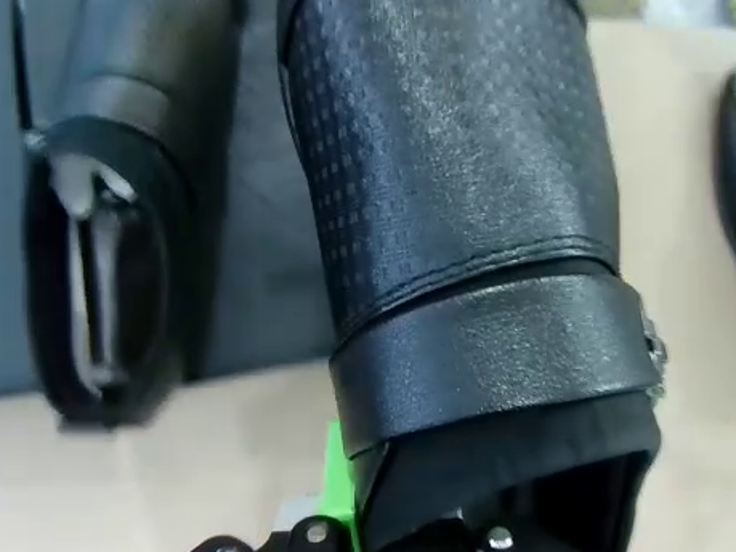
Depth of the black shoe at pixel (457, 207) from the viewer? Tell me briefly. Looks like 10.9 cm.
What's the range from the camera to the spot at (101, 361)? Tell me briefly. Somewhere near 25.1 cm.
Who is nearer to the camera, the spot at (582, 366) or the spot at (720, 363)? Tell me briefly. Closer: the spot at (582, 366)
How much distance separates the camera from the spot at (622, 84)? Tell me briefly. The depth is 39.8 cm.
